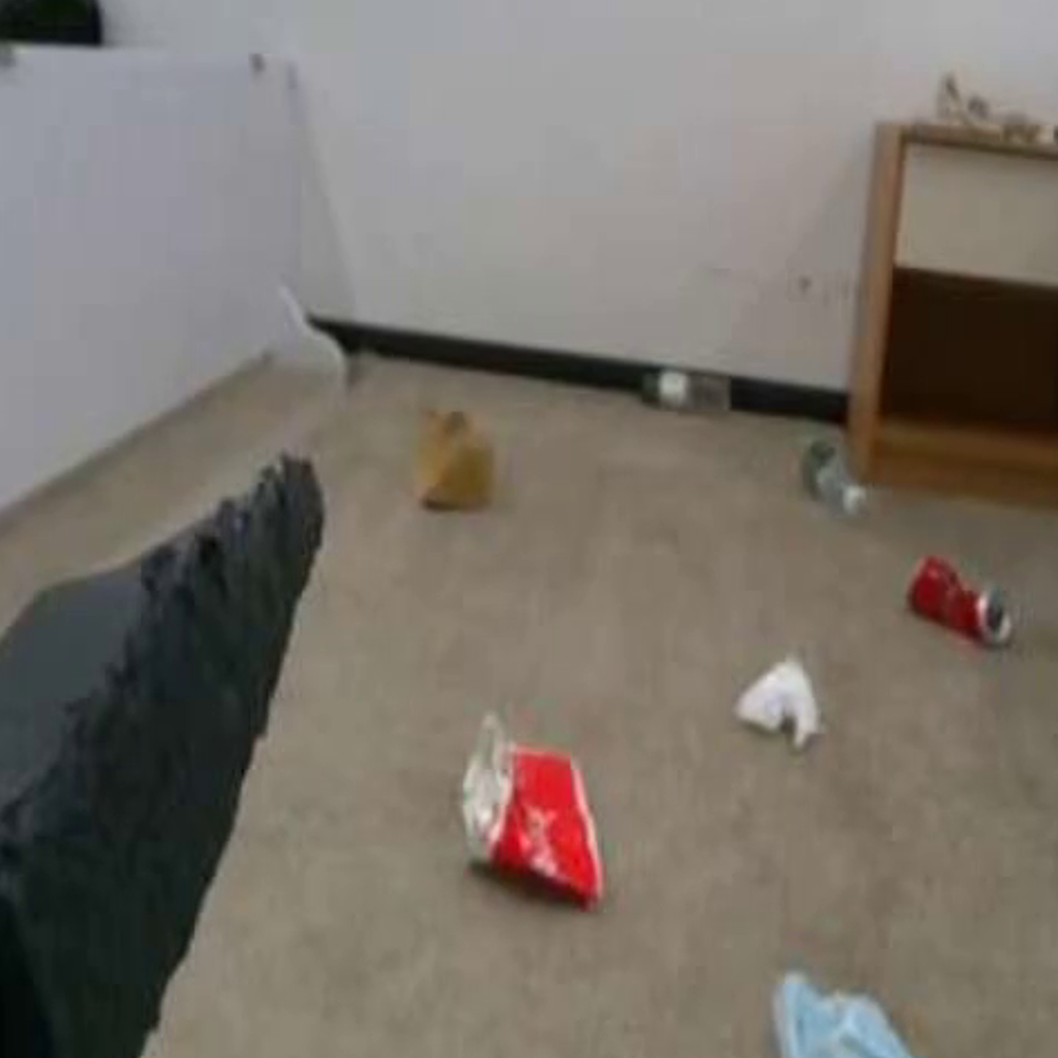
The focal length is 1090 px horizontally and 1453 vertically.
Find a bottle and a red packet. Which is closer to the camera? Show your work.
Bottle: pixel (681, 392), depth: about 202.2 cm
Red packet: pixel (524, 799), depth: about 85.9 cm
Comparison: 85.9 < 202.2
Closer: red packet
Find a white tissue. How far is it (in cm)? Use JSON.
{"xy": [779, 698], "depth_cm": 107.7}
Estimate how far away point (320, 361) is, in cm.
198.6
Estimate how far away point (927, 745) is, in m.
1.089
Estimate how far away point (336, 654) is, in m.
1.117
